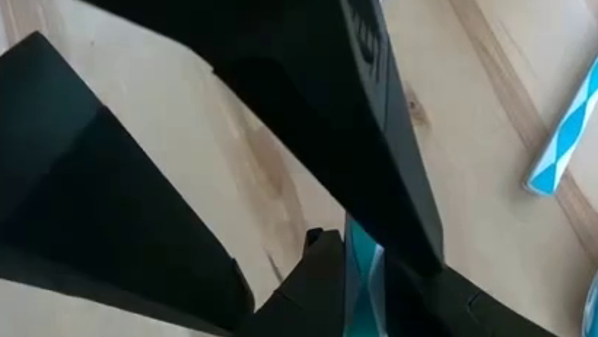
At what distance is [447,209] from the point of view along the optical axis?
0.20m

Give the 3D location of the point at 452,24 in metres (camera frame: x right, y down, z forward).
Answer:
(0.069, -0.064, 0.209)

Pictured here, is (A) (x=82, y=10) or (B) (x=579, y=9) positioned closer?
(B) (x=579, y=9)

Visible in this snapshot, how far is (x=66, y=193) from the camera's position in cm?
8.8

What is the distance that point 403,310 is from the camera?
3.38 inches

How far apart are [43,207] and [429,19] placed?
0.585 feet

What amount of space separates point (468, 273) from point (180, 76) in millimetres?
151

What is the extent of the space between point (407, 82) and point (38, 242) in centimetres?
16.3

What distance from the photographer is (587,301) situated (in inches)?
7.02

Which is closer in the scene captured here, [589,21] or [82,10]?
[589,21]

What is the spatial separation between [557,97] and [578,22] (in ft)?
0.12

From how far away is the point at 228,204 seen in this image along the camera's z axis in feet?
0.68

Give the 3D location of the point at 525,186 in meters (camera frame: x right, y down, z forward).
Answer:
(0.095, 0.007, 0.193)

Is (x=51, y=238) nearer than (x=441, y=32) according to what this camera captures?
Yes

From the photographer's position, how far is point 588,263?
0.19 metres

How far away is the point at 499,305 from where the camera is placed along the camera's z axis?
7.0 cm

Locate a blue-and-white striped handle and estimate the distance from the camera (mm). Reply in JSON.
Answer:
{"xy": [362, 333], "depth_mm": 86}

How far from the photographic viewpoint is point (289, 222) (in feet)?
0.66
